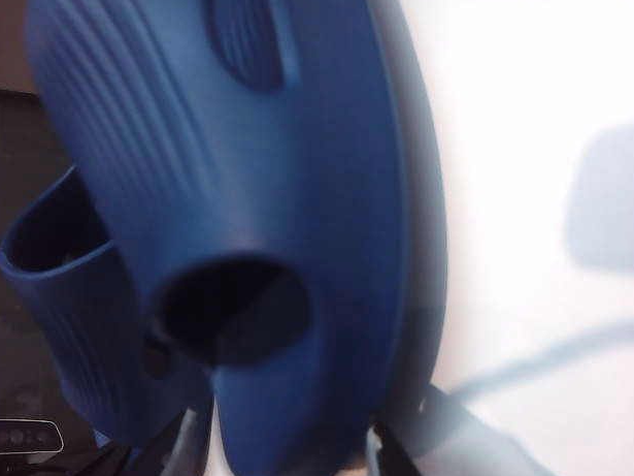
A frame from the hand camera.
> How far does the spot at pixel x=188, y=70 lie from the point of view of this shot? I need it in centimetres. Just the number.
9.8
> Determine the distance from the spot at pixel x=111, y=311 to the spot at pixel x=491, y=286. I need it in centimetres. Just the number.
17.9
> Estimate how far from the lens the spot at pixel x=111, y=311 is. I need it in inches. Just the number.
8.6
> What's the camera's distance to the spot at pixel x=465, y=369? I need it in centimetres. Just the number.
10.2
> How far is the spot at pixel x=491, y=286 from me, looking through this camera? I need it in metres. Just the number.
0.096
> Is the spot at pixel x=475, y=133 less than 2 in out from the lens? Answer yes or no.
No
